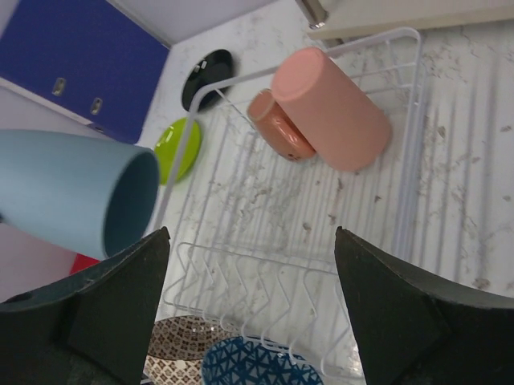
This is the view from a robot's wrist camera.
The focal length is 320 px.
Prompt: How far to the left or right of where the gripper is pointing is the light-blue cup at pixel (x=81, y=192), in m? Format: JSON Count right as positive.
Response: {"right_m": -0.092}

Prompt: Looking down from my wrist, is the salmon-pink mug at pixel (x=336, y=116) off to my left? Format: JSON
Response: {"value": false}

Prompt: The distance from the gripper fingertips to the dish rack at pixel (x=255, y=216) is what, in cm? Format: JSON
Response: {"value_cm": 31.9}

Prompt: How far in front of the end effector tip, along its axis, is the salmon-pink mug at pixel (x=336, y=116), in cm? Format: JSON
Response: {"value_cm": 17.1}

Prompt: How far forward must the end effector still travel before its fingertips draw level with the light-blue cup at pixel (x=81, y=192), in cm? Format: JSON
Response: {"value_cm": 2.9}

